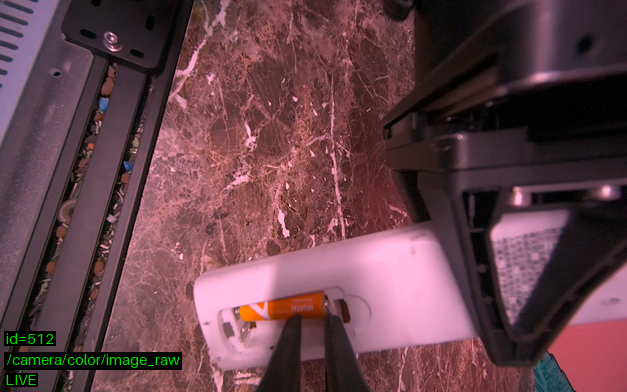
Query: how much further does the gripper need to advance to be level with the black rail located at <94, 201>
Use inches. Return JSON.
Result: {"estimate_in": 4.2}
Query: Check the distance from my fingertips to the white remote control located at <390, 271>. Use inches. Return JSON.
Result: {"estimate_in": 1.6}
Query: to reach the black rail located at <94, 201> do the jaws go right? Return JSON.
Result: {"estimate": false}
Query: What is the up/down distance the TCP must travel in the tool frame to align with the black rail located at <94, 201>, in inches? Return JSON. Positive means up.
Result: {"up_in": 0.2}
